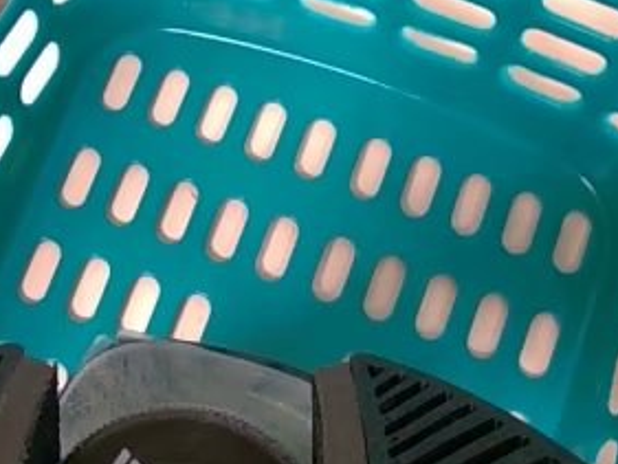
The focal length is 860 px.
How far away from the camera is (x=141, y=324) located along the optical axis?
27.8cm

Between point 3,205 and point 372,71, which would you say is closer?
point 3,205

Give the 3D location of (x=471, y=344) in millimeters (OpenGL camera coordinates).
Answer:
(53, -37, -284)

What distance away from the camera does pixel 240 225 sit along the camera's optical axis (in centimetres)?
29.0

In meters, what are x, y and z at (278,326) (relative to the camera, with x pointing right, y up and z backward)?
(-0.010, -0.031, -0.281)

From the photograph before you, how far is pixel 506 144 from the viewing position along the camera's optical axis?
30.2 cm

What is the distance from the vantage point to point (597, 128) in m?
0.279

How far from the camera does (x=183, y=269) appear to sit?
0.930 ft

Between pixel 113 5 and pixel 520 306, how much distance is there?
6.62 inches

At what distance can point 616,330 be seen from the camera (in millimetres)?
272

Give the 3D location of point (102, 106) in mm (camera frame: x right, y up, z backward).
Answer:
(-72, 43, -296)

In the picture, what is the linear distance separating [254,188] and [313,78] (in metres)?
0.045

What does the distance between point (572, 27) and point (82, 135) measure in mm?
159

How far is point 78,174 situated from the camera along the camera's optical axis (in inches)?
11.39

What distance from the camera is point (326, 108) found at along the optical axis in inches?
11.87

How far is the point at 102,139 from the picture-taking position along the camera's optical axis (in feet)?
0.962

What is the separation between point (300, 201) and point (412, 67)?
57 millimetres

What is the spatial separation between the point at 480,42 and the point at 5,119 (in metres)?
0.147

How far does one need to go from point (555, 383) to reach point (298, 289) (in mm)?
89
